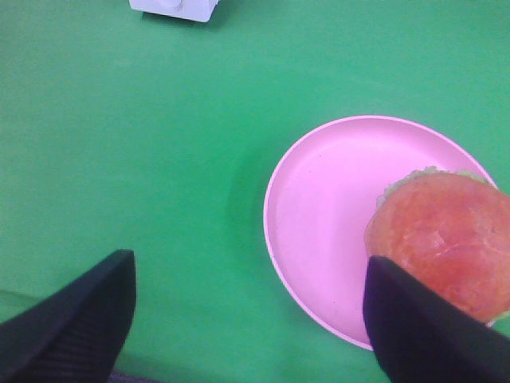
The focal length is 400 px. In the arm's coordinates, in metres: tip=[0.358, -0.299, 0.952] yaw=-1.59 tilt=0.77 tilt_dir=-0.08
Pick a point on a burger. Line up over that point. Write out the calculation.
Burger: at (442, 240)
Where the gripper would land: (234, 321)
Offset right in the image ≈ 0.126 m
Offset up in the image ≈ 0.041 m
Image right, in the arm's axes = (cos(yaw), sin(yaw)) = (cos(-1.59), sin(-1.59)) = (-0.019, -1.000)
Image up, in the arm's axes = (-sin(yaw), cos(yaw)) = (1.000, -0.019)
Move = offset right × image right + offset up × image up = 0.126 × (-0.019, -1.000) + 0.041 × (1.000, -0.019) = (0.039, -0.127) m
New position = tip + move = (0.358, -0.299) + (0.039, -0.127) = (0.397, -0.426) m
Length of the move = √(0.039² + (-0.127)²) = 0.133 m
Lined up to begin with (within 0.02 m)? 0.133 ≥ 0.02, so no
